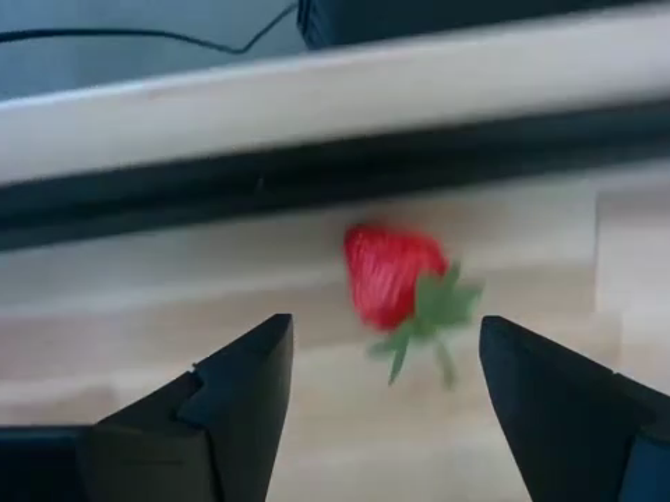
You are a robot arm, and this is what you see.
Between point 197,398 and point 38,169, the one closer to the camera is point 197,398.
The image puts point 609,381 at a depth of 0.070 metres.
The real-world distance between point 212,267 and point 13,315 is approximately 0.086 metres.
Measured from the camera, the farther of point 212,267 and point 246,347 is point 212,267.
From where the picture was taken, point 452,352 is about 0.195 metres away.
